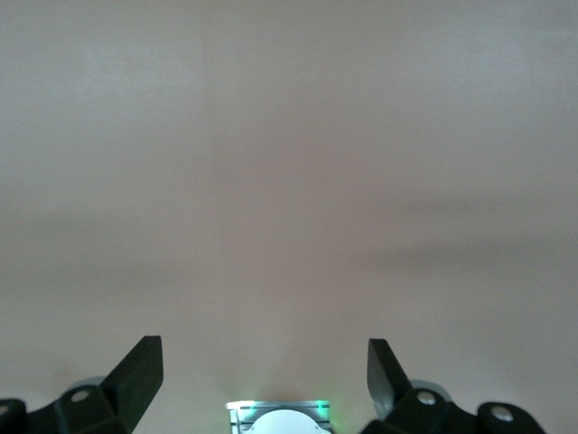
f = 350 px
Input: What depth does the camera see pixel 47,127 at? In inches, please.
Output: 21.3 inches.
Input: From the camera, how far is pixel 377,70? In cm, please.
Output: 51.1 centimetres.
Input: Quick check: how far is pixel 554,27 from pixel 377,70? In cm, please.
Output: 25.2 centimetres.
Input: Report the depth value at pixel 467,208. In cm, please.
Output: 56.4 centimetres.
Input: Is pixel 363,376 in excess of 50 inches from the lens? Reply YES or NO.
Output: NO.
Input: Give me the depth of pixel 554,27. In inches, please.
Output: 19.3 inches.
